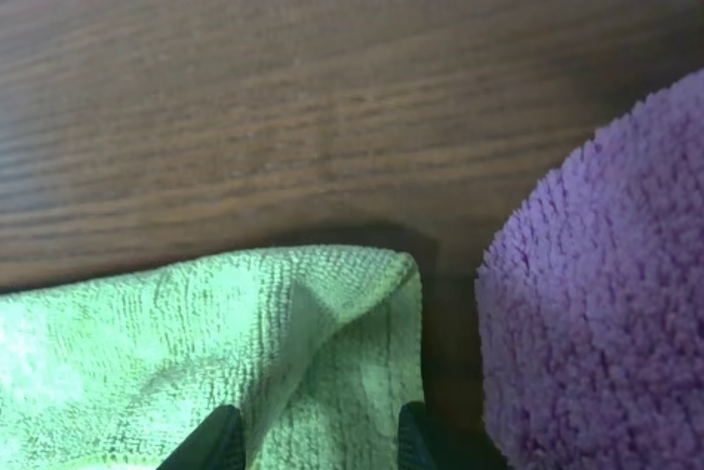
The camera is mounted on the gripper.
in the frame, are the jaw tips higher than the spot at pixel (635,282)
no

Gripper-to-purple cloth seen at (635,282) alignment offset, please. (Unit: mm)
right: 53 mm, then up: 36 mm

